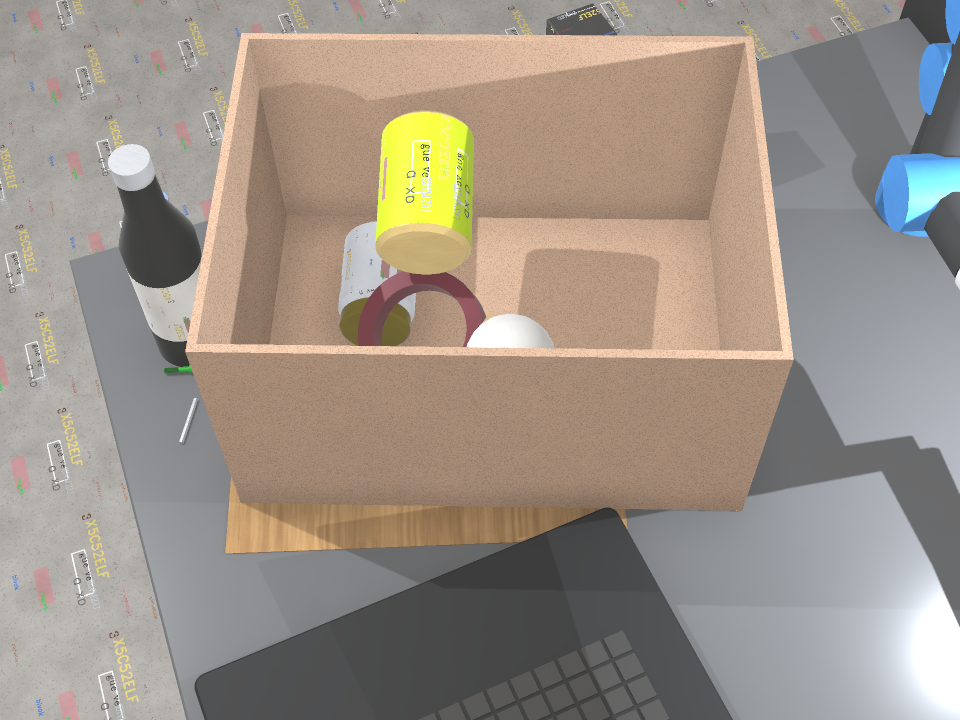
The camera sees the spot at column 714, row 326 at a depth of 45 inches.
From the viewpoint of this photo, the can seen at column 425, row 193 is 39 inches away.
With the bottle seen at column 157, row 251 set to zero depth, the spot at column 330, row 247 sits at 7 inches.
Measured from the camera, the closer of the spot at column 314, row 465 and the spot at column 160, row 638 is the spot at column 314, row 465.
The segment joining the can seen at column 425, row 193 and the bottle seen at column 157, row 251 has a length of 8 inches.
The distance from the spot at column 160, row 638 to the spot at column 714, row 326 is 40 inches.
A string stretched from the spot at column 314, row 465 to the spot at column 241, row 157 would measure 10 inches.
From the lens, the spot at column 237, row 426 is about 37 inches away.
